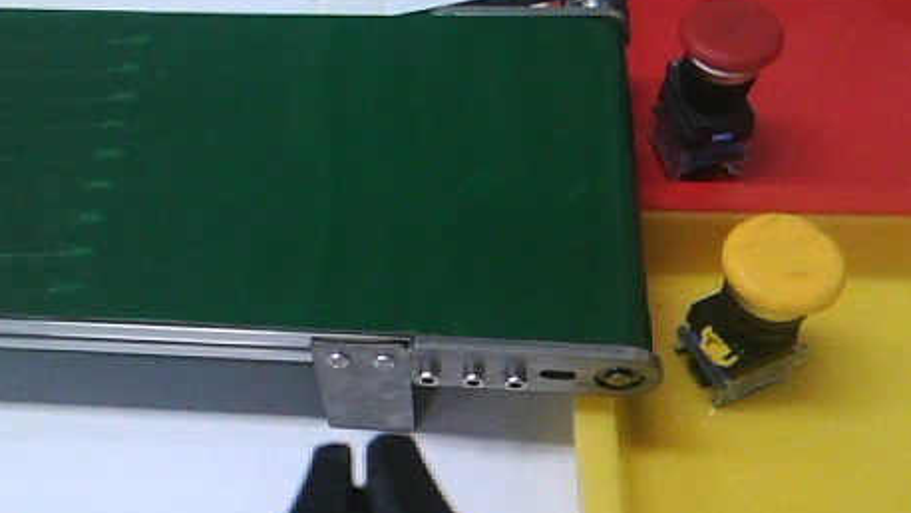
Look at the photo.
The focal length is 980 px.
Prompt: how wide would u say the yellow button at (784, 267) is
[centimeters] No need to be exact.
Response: Looks like 4 centimeters.

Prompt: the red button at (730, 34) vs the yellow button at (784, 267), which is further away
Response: The more distant is the red button.

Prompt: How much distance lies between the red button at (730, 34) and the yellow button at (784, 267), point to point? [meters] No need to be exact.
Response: Just about 0.10 meters.

